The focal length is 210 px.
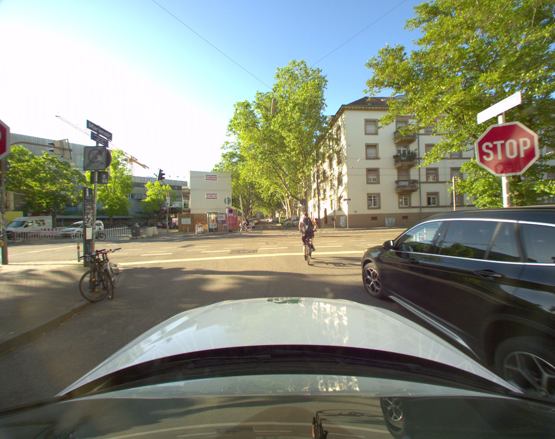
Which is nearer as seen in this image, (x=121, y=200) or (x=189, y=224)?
(x=189, y=224)

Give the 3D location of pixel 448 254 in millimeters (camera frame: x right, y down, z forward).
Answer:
(1965, 419, 2436)

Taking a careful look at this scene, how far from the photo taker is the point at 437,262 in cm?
238

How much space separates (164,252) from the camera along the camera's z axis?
1101cm

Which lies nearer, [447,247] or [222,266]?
[447,247]

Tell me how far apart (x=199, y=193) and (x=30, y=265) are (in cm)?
2376

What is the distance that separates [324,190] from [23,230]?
40488 millimetres

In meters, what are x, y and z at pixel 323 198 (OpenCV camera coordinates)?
(7.38, -3.44, 36.74)

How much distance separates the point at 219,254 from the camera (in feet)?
31.7

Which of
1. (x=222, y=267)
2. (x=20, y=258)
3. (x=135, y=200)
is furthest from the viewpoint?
(x=135, y=200)

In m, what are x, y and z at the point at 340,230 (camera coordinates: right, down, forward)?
(7.00, 1.39, 24.46)

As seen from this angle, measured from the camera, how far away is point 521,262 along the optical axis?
1649 mm

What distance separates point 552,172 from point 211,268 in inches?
571

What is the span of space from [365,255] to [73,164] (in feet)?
23.0

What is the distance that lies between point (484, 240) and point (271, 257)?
680 cm

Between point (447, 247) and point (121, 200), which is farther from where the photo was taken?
point (121, 200)

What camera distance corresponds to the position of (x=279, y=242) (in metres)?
13.2

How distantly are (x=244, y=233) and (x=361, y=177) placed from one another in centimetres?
1611

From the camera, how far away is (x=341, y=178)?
2871 centimetres

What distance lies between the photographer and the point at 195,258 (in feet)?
29.3

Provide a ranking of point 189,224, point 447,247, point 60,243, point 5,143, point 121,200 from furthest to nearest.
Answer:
1. point 121,200
2. point 189,224
3. point 60,243
4. point 5,143
5. point 447,247

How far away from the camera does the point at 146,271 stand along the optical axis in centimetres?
706

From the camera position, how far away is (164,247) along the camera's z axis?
1269cm
